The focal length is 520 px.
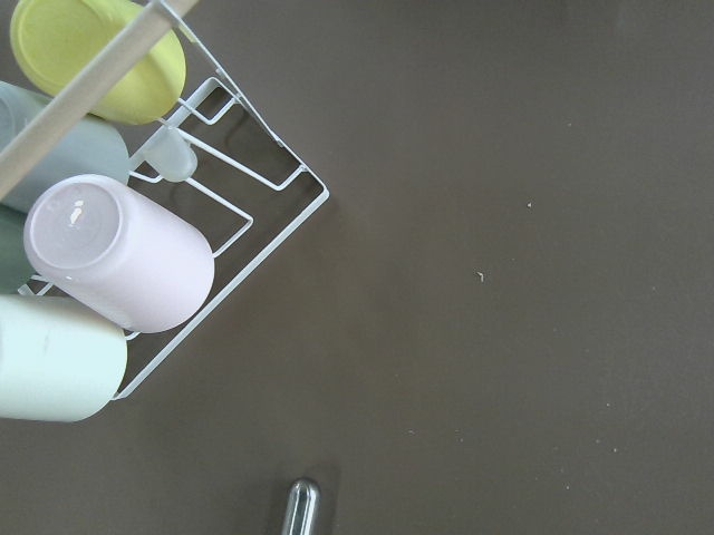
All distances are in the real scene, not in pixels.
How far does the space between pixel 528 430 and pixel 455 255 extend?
0.133m

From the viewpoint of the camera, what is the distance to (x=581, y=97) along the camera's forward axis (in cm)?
38.5

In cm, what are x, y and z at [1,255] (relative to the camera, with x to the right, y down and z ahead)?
(-21.0, -0.9, 30.5)

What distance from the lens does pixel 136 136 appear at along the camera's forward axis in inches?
16.41

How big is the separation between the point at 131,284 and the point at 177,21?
12.6 cm

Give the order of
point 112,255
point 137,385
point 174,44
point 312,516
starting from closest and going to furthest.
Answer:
point 112,255, point 174,44, point 312,516, point 137,385

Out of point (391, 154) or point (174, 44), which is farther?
point (391, 154)

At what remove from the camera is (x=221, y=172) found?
1.332 feet

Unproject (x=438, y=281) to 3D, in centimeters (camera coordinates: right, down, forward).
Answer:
(6.0, 0.8, 38.1)

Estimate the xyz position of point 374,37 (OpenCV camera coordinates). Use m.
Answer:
(0.013, -0.183, 0.407)

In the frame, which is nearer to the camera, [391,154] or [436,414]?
[436,414]

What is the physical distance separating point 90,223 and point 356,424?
226mm

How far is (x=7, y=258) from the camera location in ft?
1.017

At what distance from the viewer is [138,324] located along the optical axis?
29.3 cm

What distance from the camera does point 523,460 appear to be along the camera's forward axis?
0.362 m

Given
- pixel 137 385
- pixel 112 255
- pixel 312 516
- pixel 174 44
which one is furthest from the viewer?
pixel 137 385

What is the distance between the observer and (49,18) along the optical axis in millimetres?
254

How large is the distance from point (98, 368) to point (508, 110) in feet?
1.074

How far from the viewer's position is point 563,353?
1.203ft

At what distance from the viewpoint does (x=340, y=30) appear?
16.16 inches

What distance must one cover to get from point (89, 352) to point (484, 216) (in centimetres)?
27.4

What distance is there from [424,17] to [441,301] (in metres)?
0.222

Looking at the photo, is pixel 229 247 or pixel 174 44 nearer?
pixel 174 44
